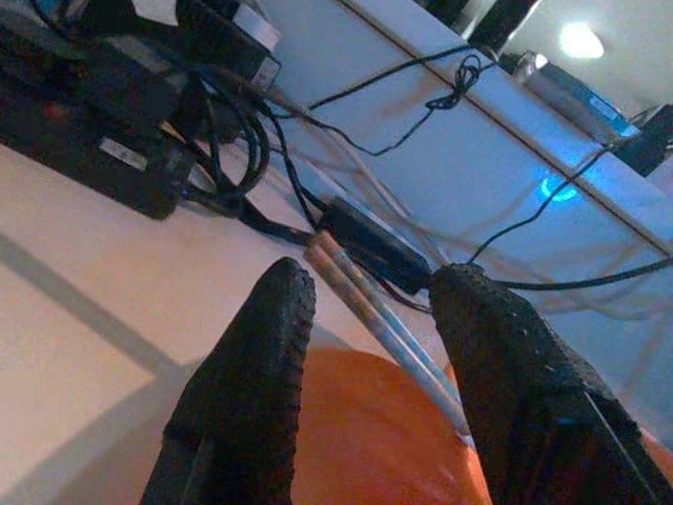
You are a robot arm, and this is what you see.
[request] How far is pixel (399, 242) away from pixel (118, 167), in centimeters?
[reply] Approx. 31.1 cm.
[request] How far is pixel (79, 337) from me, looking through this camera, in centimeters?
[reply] Approx. 15.5 cm.
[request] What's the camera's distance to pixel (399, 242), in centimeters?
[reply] Approx. 47.8 cm.
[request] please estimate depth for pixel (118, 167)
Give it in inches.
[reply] Approx. 9.3 in.
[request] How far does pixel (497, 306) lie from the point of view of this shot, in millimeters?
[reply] Approx. 77 mm.
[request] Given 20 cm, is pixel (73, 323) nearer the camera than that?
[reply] Yes.
